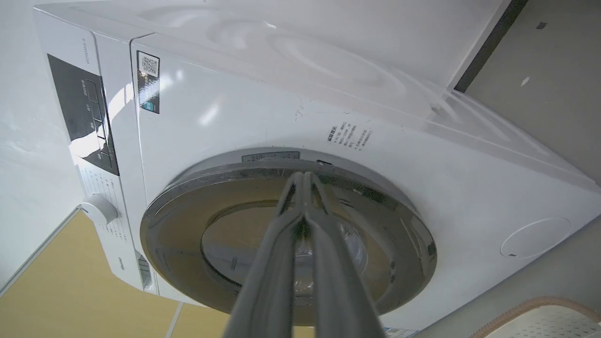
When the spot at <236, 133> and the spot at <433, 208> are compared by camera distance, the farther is the spot at <433, 208>.
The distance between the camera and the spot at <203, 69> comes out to 23.4 centimetres.
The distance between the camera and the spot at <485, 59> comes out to 67.5 centimetres.
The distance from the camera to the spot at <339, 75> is 37.5 centimetres.
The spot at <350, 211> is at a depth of 30.5 centimetres.
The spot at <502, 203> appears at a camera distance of 33.4 centimetres.
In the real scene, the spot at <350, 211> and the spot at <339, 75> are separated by 21.9 centimetres, point to point.
